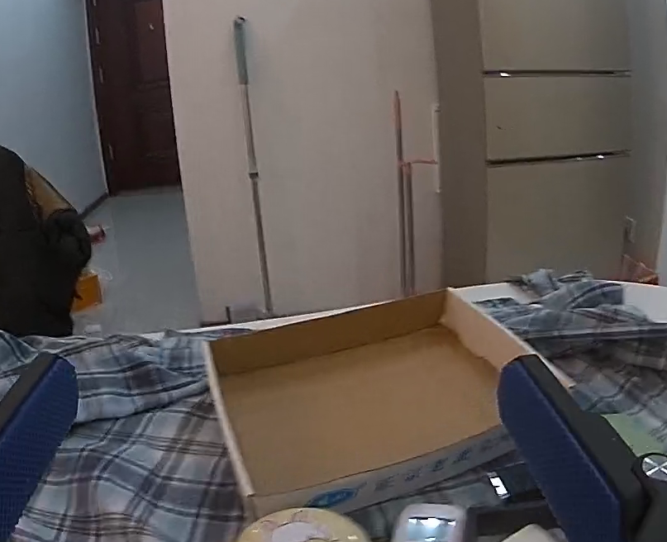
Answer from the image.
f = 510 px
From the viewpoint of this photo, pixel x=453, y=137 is 1.61 m away.
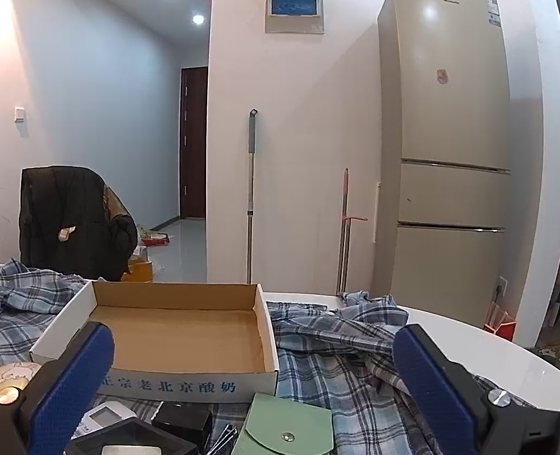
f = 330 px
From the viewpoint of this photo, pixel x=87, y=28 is 2.09 m away.
